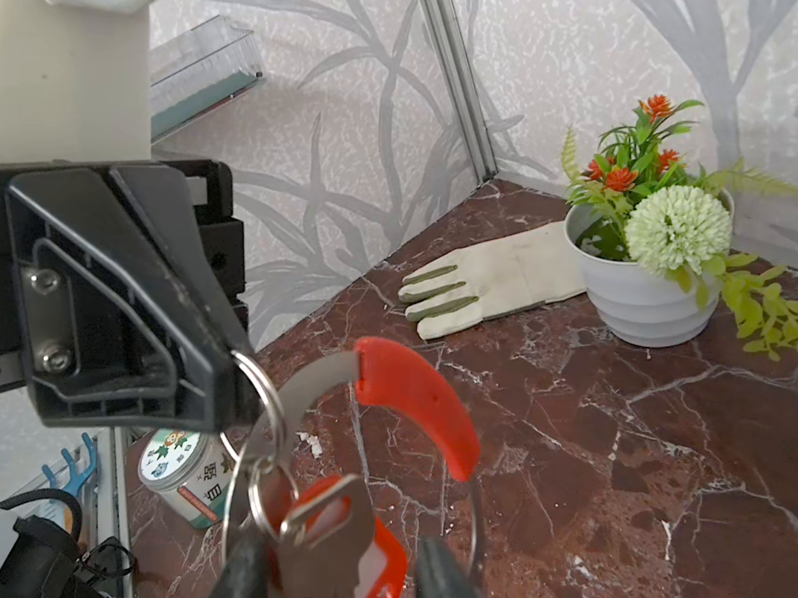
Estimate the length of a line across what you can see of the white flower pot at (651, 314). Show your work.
Physical span ≈ 13.7 cm
Opposite edges: (574, 252), (698, 334)
Span in the image = √((698 − 574)² + (334 − 252)²) = 149 px
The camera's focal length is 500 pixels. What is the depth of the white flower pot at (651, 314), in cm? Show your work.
Distance = focal length × physical span ÷ span in the image = 500 × 13.7 ÷ 149 = 46.0 cm
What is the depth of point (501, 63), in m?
0.740
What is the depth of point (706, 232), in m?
0.353
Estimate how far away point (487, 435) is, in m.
0.490
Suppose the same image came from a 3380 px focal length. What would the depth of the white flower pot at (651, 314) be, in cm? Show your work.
Distance = focal length × physical span ÷ span in the image = 3380 × 13.7 ÷ 149 = 310.8 cm
